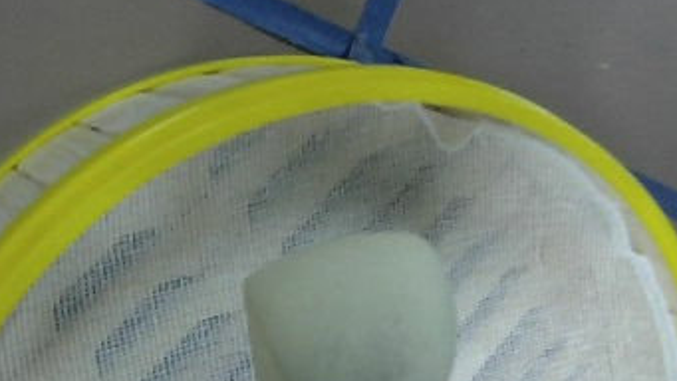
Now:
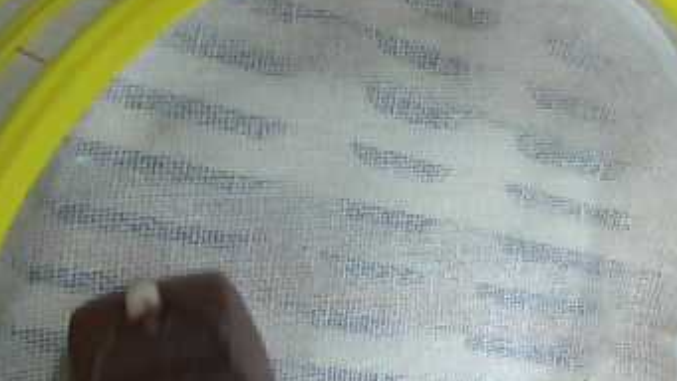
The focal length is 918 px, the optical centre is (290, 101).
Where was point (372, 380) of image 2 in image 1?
out of view
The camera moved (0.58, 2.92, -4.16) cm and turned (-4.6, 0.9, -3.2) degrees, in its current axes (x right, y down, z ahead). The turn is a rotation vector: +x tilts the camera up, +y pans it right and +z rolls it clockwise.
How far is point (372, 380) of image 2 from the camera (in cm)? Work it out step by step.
In image 1: out of view, so can't triangulate
Depth ≈ 23.5 cm
